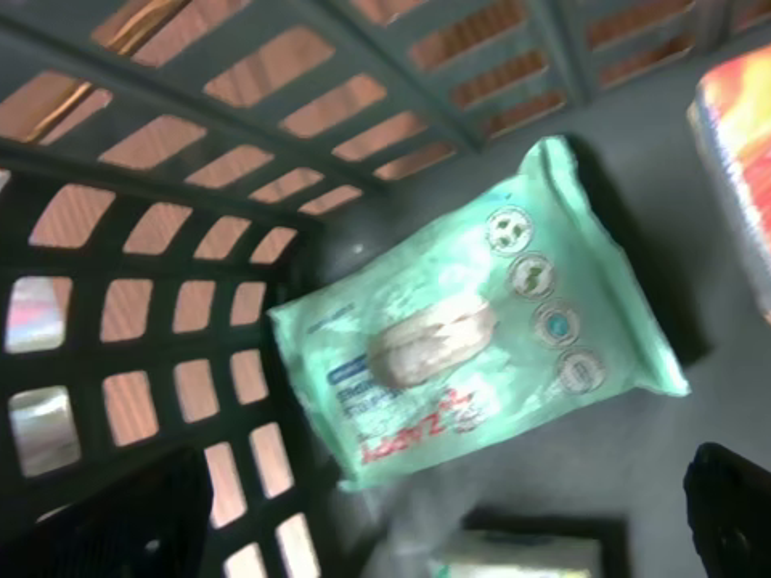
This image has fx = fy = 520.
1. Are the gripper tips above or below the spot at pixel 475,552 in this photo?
above
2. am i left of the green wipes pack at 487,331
yes
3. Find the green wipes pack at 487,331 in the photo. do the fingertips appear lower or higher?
lower
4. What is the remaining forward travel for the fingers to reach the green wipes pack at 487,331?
6.6 centimetres
